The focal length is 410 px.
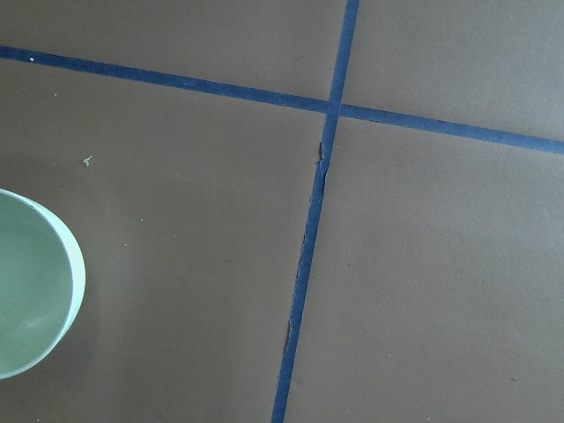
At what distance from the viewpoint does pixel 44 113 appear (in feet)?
1.10

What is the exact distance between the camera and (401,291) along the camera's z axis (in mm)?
334

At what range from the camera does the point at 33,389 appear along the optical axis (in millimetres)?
340

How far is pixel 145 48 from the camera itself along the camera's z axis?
1.094 ft

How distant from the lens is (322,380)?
0.34 metres

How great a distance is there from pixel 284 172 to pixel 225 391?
18.8 centimetres

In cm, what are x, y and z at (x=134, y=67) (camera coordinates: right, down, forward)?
(-12.2, -11.7, 33.4)

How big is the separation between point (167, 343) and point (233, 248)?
0.314ft

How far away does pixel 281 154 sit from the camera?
333mm

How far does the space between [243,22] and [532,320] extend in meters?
0.34

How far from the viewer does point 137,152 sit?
335 millimetres

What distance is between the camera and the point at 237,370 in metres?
0.34

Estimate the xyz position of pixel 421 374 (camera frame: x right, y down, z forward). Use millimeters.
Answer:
(114, 135, 335)

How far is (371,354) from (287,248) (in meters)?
0.11

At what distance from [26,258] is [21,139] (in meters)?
0.10

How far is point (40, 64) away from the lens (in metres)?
0.34

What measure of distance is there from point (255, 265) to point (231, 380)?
0.318 ft

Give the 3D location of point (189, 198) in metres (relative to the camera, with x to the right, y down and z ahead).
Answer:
(-0.077, -0.009, 0.335)
